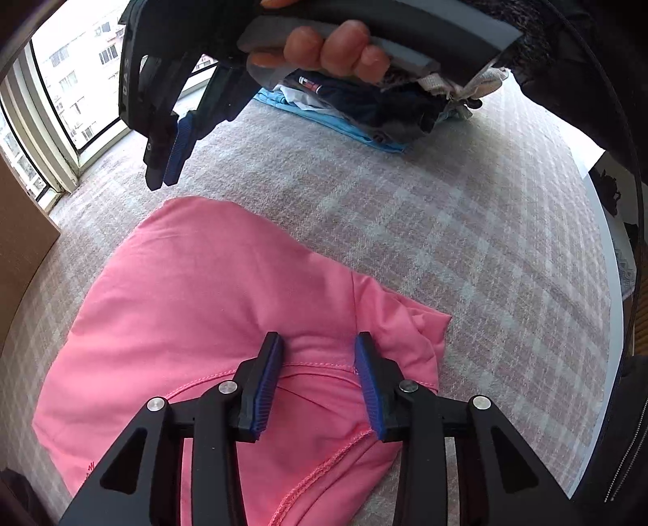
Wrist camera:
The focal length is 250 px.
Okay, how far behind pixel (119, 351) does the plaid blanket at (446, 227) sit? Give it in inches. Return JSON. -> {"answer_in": 2.9}
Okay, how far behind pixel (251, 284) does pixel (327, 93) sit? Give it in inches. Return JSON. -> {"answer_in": 2.3}
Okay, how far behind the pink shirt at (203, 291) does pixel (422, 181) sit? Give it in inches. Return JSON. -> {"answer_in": 3.0}
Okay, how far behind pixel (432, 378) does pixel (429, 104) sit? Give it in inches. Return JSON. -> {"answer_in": 2.4}
